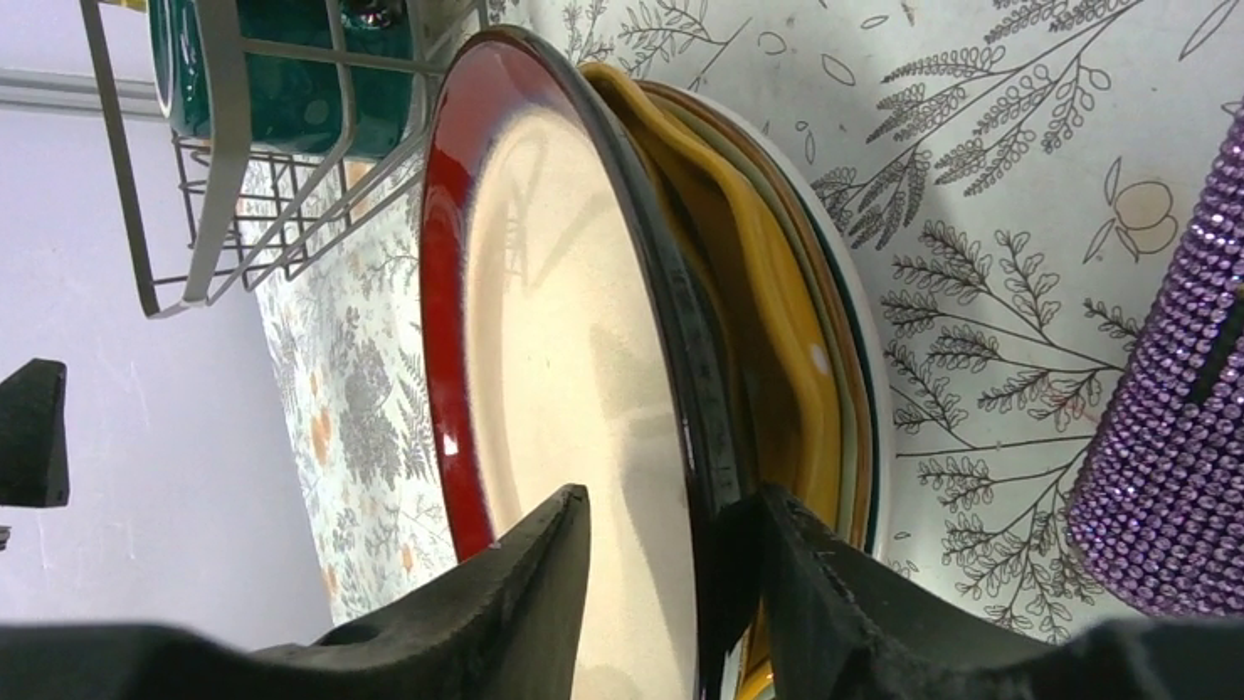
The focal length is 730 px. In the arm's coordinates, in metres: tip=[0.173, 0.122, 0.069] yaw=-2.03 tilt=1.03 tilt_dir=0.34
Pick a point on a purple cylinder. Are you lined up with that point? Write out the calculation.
Purple cylinder: pixel (1226, 505)
Spot straight below the gripper: (869, 441)
Offset right in the image ≈ 0.085 m
Offset up in the image ≈ 0.015 m (measured in the arm's xy plane; from this camera angle, the point appears below the landing spot)
Image right, in the arm's axes = (cos(yaw), sin(yaw)) = (cos(-2.03), sin(-2.03)) = (-0.443, -0.896)
Image up, in the arm's axes = (-sin(yaw), cos(yaw)) = (0.896, -0.443)
Move = offset right × image right + offset up × image up = 0.085 × (-0.443, -0.896) + 0.015 × (0.896, -0.443) = (-0.024, -0.083) m
New position = tip + move = (0.173, 0.122) + (-0.024, -0.083) = (0.149, 0.039) m
Distance to move = √((-0.024)² + (-0.083)²) = 0.086 m
Lined up (within 0.02 m)? 0.086 ≥ 0.02, so no
